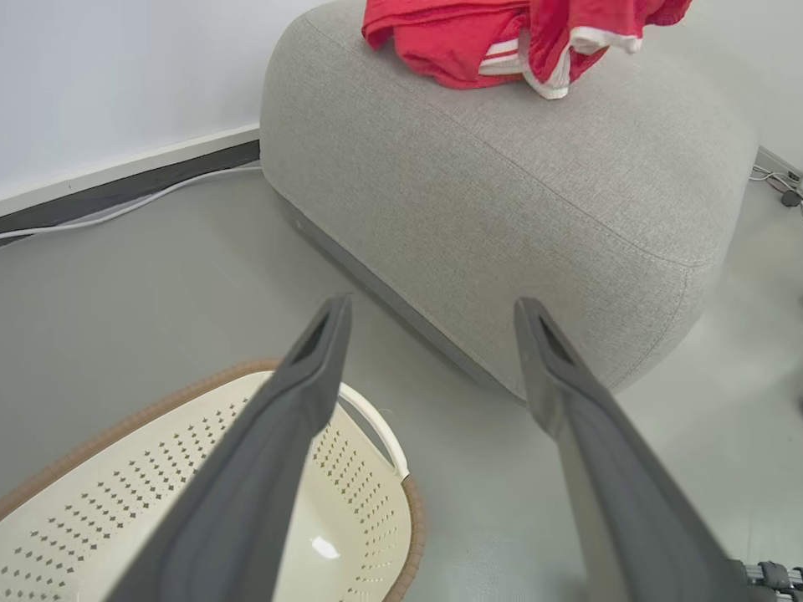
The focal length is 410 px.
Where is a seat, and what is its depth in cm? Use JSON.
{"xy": [519, 201], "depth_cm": 33.5}
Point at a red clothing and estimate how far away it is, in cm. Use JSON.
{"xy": [502, 38], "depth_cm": 34.2}
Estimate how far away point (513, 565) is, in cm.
40.7
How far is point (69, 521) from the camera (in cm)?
27.4
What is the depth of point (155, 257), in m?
0.51
